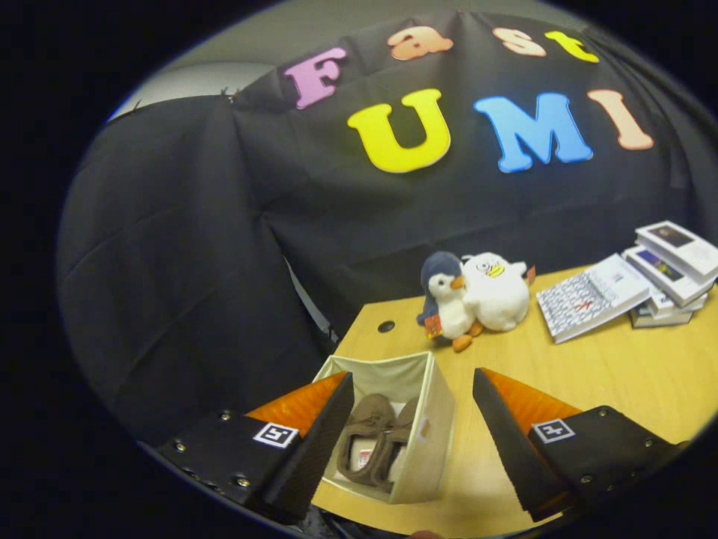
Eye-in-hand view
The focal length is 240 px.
How long would a straight line from the leaning booklet at column 589, row 295 to the dark penguin at column 443, row 299 be?
Answer: Approx. 32.7 cm
The open cream storage box at column 431, row 430 is how far from the camera?
Answer: Approx. 23.9 cm
how far apart the white bird at column 496, row 290 and the open cream storage box at column 431, row 430
Answer: Approx. 33.7 cm
